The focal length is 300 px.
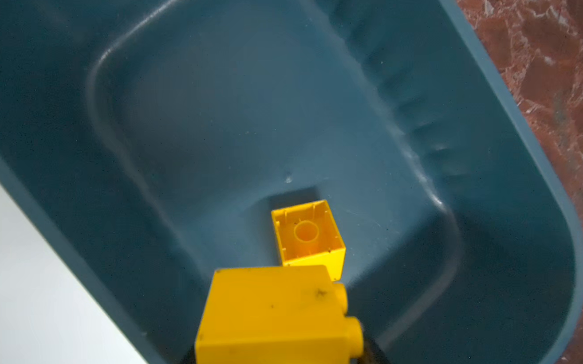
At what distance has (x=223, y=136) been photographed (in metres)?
0.164

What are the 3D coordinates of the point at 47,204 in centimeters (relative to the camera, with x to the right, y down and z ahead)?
(-8.2, 0.7, 9.8)

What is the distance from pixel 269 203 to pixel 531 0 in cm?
20.5

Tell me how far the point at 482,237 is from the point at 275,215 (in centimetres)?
12.0

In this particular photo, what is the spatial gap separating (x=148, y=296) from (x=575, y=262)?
0.177m

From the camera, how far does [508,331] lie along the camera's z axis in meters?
0.144

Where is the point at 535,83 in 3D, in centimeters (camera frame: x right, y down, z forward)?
(15.8, -6.0, 19.7)

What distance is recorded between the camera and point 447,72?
13.2cm

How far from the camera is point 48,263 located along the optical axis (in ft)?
0.506

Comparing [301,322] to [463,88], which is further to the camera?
[463,88]

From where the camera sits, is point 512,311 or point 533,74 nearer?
point 512,311

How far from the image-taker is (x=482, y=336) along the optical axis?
15.1cm

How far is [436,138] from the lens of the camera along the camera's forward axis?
16.3 centimetres

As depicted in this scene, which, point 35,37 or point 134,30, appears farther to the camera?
point 134,30

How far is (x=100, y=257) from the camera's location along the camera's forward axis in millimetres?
104

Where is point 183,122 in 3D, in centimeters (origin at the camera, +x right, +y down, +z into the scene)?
(-5.9, -3.0, 16.0)

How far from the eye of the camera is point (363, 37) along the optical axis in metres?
0.160

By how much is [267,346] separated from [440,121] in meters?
0.132

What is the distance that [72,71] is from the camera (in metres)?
0.138

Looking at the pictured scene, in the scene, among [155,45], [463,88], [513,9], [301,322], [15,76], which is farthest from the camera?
[513,9]

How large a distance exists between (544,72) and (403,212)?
5.06 inches

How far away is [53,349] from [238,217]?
11.9 centimetres

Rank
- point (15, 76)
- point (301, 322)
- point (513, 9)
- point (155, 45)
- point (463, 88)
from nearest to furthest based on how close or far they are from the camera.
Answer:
point (301, 322), point (15, 76), point (463, 88), point (155, 45), point (513, 9)
